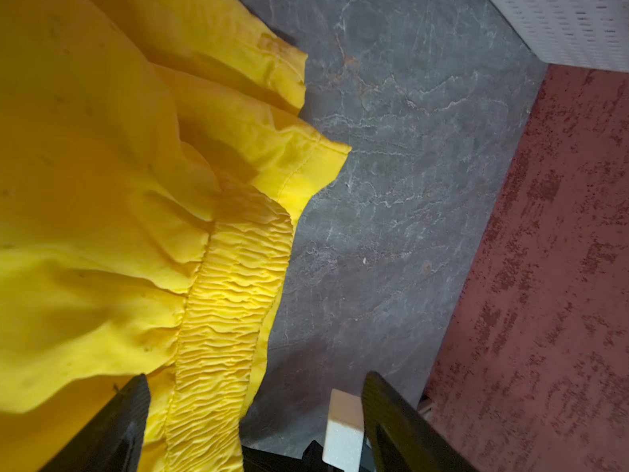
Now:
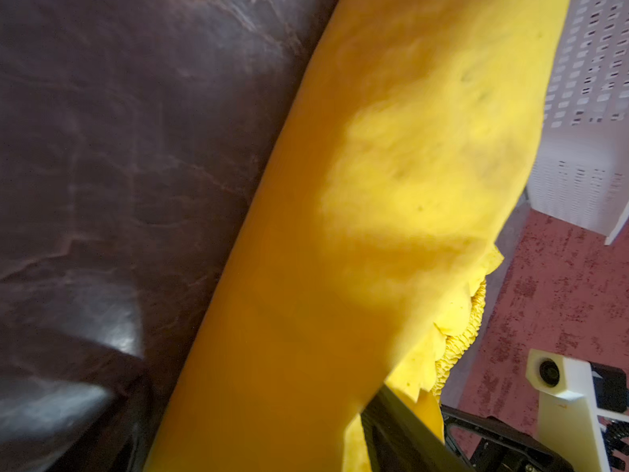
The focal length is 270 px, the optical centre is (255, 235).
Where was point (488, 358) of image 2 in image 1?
[489, 285]
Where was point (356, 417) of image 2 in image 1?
moved
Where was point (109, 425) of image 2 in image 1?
on the gripper
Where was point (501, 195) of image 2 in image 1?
moved
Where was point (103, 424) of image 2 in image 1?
on the gripper
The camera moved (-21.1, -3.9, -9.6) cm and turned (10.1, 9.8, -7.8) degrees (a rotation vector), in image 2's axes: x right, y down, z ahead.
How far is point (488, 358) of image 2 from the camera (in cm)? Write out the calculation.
In image 1: (489, 285)
Lens distortion: small, but non-square pixels can throw off triangulation
Depth by eye ≈ 57.6 cm
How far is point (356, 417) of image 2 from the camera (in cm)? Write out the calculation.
In image 1: it moved, so can't triangulate
Depth by eye ≈ 8.0 cm
